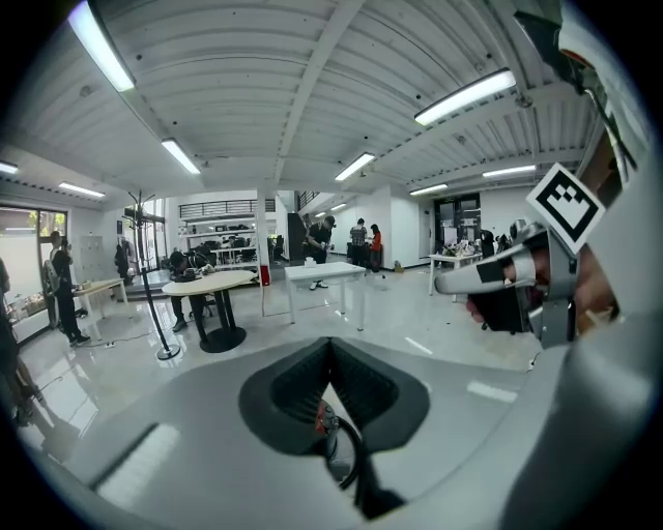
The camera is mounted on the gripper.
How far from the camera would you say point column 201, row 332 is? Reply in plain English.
I'd estimate 1.33 m.

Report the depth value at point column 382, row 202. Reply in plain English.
About 4.46 m.

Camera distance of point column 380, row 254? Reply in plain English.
Depth: 4.59 m.

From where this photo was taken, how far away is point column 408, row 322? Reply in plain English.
Depth: 1.73 m.

